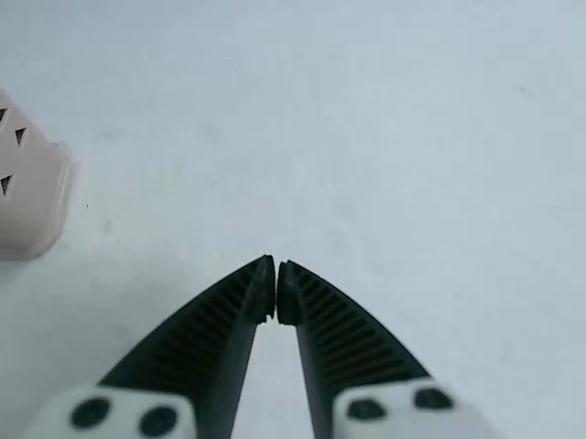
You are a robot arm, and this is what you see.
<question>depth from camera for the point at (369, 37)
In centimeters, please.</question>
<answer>Approximately 28.3 centimeters</answer>
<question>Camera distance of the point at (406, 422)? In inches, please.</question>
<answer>Approximately 2.9 inches</answer>
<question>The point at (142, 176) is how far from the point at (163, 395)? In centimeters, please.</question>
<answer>Approximately 19.0 centimeters</answer>
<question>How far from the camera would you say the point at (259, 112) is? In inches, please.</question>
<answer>Approximately 10.3 inches</answer>
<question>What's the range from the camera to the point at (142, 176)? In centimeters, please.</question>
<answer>Approximately 24.4 centimeters</answer>
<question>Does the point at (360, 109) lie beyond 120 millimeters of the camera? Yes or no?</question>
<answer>Yes</answer>
